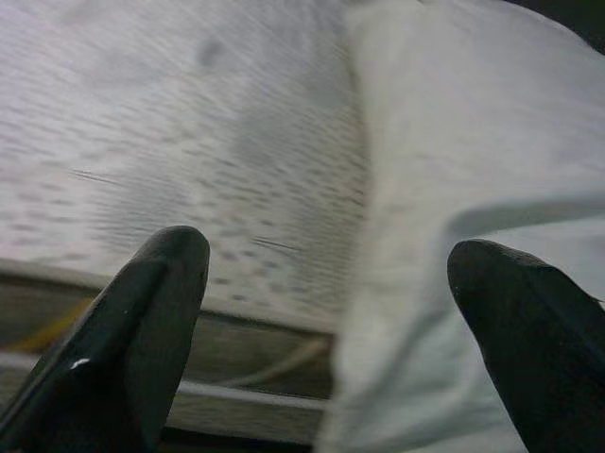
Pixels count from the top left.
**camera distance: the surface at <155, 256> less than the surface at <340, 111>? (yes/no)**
Yes.

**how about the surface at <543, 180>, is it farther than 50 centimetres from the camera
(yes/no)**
No.

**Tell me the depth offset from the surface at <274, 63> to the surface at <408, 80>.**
About -20.0 centimetres.

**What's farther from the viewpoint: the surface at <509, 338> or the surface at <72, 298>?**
The surface at <72, 298>.

